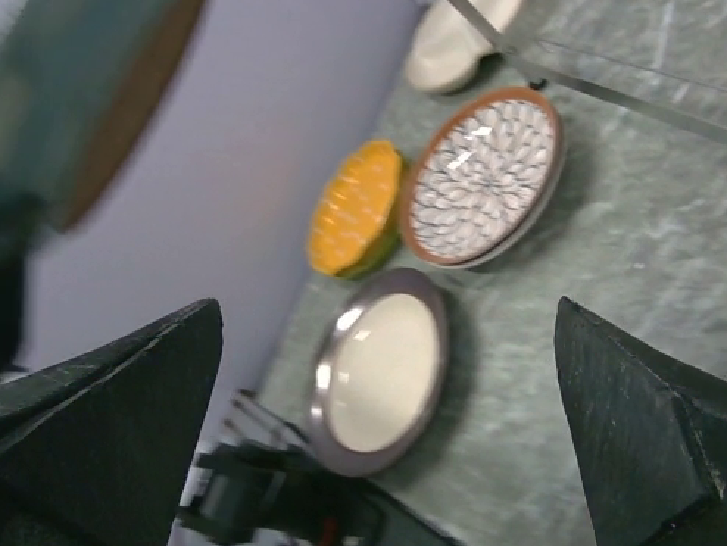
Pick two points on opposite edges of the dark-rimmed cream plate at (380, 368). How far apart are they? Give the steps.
Real size ≈ 21.9 cm
Opposite edges: (365, 475), (394, 269)
Size in pixels = sqrt((394 - 365)^2 + (475 - 269)^2) = 208 px
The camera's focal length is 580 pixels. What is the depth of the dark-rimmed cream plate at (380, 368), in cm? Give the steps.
Depth = focal length * real size / size in pixels = 580 * 21.9 / 208 = 61.1 cm
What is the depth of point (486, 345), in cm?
54.3
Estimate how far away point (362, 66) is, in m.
0.955
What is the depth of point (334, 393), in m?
0.657
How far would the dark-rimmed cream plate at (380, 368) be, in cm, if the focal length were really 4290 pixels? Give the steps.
Depth = focal length * real size / size in pixels = 4290 * 21.9 / 208 = 451.7 cm
